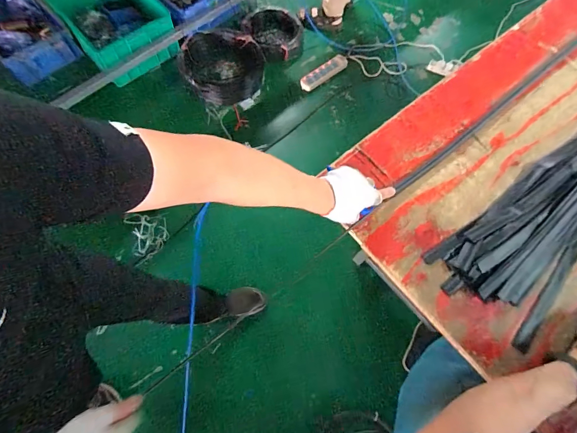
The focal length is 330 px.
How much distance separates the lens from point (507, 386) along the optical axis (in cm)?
44.6

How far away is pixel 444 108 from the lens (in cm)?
77.5

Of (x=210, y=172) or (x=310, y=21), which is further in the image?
(x=310, y=21)

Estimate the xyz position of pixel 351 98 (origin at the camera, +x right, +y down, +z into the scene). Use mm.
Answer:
(330, -617, 1707)

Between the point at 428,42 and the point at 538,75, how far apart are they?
3.995ft

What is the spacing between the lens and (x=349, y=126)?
1618 millimetres

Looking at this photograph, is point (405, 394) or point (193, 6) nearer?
point (405, 394)

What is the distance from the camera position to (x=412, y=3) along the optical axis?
200.4 cm

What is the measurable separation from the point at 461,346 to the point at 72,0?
7.398ft

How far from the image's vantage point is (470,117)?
0.771m

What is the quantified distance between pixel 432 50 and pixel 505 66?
110.5 centimetres

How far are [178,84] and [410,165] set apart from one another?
4.450 ft

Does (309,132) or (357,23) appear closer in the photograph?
(309,132)

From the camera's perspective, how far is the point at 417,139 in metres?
0.748

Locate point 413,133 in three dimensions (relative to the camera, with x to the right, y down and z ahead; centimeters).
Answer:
(28.8, -19.0, 75.1)

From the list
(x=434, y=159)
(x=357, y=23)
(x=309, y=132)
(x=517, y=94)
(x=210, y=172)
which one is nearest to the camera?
(x=210, y=172)

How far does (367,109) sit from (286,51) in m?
0.510

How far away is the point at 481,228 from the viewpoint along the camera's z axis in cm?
66.0

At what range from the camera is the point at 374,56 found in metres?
1.797

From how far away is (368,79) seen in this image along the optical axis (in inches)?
69.29

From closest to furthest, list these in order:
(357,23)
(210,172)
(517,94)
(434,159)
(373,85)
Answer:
(210,172) < (434,159) < (517,94) < (373,85) < (357,23)

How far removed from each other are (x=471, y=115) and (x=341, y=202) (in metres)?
0.427

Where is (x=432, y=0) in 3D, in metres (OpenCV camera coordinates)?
(0.875, -1.315, 1.985)
